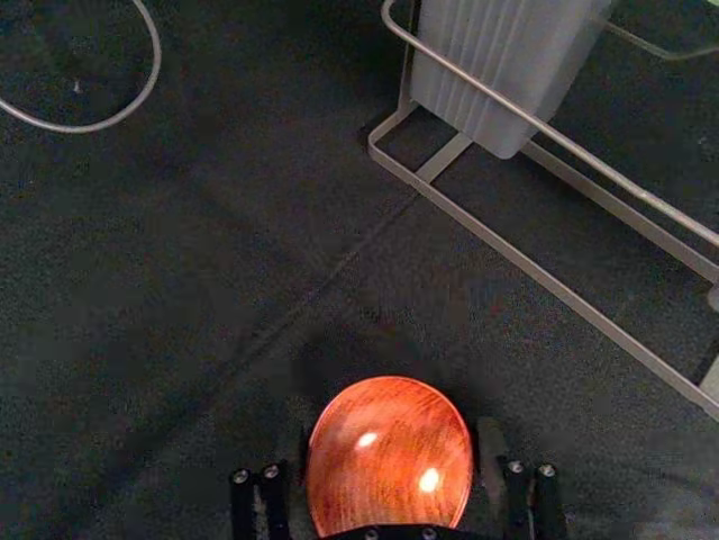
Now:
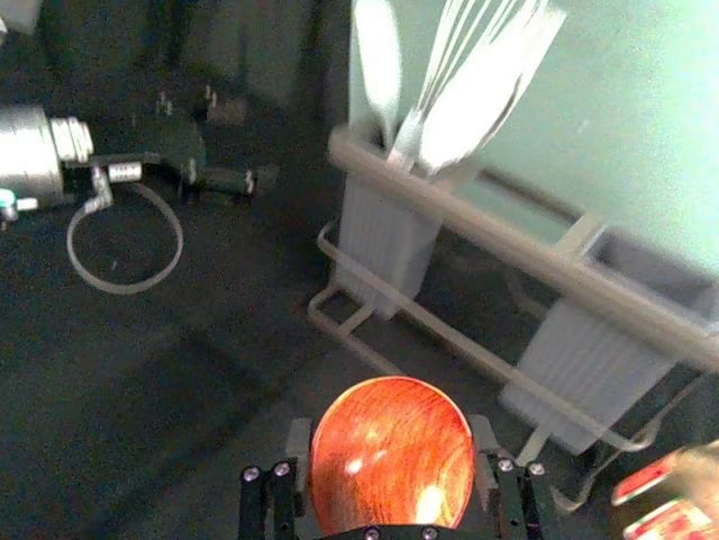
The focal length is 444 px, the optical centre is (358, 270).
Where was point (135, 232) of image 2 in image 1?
[99, 39]
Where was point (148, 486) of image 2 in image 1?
[160, 425]
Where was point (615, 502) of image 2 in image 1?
out of view
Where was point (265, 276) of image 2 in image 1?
[297, 97]
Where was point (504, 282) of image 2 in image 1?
[675, 87]
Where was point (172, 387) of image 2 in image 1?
[176, 280]
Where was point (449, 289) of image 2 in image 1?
[585, 104]
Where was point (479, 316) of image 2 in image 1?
[633, 147]
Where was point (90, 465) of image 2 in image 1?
[79, 396]
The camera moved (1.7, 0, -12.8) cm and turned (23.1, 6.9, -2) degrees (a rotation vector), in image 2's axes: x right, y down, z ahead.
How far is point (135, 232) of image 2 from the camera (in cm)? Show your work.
Match in image 1: (99, 39)
Lens distortion: small
Corrected for the turn = (99, 39) rotated by (-23.1, -6.9, 2) degrees = (64, 218)
Parallax in x = 64 − 135 = -71 px
Pixels from centre = 64 − 358 = -294 px
Depth = (focal length × move right − pixels from centre × move ahead) ÷ parallax = (444 × 1.7 − (-294) × (-12.8)) ÷ (-71) = (754.8 − 3763.2) ÷ (-71) = -3008.4 ÷ (-71) = 42.4 cm
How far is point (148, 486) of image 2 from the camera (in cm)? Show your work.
Match in image 1: (160, 425)
Lens distortion: small
Corrected for the turn = (160, 425) rotated by (-23.1, -6.9, 2) degrees = (10, 688)
Parallax in y = 688 − 486 = 202 px
Pixels from centre = 688 − 270 = 418 px
Depth = (focal length × move down − pixels from centre × move ahead) ÷ parallax = (444 × 0 − 418 × (-12.8)) ÷ 202 = (0 − (-5350.4)) ÷ 202 = 5350.4 ÷ 202 = 26.5 cm
